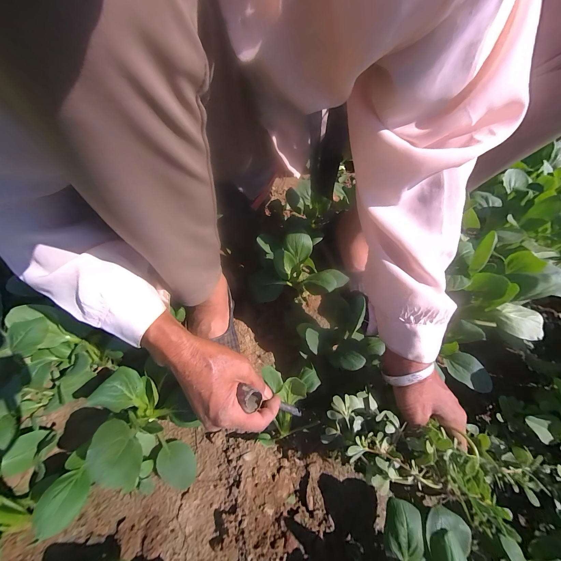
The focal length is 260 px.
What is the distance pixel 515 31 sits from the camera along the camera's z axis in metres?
0.155

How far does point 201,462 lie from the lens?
0.331 m

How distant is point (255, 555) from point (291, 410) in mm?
146

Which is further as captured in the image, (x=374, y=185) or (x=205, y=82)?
(x=374, y=185)

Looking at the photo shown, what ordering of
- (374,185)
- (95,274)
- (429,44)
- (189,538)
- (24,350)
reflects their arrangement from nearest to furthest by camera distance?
(429,44)
(374,185)
(95,274)
(189,538)
(24,350)

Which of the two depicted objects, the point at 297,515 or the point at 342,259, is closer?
the point at 297,515

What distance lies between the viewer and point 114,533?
0.950 ft

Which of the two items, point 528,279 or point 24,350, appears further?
point 528,279

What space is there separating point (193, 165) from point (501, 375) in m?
0.522

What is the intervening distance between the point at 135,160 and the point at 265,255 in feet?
1.093

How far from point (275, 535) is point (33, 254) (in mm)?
389

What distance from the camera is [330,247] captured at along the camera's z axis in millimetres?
520

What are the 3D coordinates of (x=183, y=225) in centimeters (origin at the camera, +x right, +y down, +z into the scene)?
(-8.5, -4.8, 22.2)

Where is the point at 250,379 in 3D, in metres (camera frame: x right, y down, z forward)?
(-0.032, 0.107, 0.276)

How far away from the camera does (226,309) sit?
0.402 m

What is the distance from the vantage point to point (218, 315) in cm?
38.3

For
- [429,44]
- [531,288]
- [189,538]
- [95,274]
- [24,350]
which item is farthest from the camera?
[531,288]

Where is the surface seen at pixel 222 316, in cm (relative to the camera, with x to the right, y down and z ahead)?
(-8.8, 5.5, 38.8)

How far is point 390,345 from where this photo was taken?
0.972ft

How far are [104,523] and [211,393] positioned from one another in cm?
21.9

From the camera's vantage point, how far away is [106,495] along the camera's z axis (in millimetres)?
314

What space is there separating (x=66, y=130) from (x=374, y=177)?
0.674 feet

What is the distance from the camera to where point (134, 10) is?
98 millimetres
